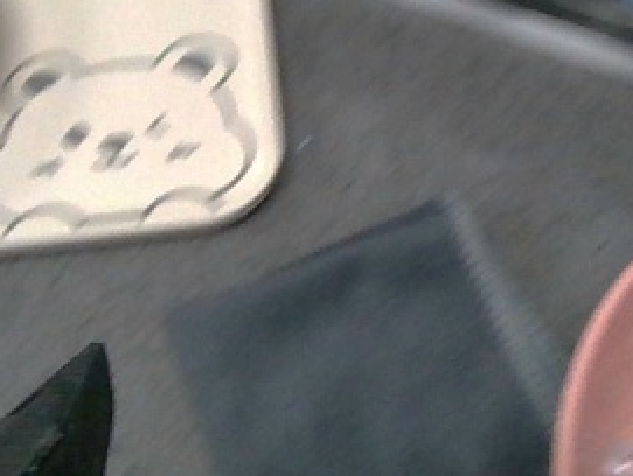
Measured from the camera, pixel column 433, row 157 is 0.392 metres away.
Of pixel column 559, row 243 and pixel column 540, row 1, the one sitting further away is pixel column 540, row 1.
How much farther pixel column 73, row 225 is than pixel column 38, row 418 from the camera: 0.294 metres.
Pixel column 615, row 66 sits 0.411 metres from the camera.
The camera sees pixel column 59, row 215 at a depth of 0.385 metres.
Going straight from pixel column 73, row 225 to pixel column 615, row 66 covers 0.246 metres.
From pixel column 38, row 418 to pixel column 540, row 1 it is 0.388 metres.
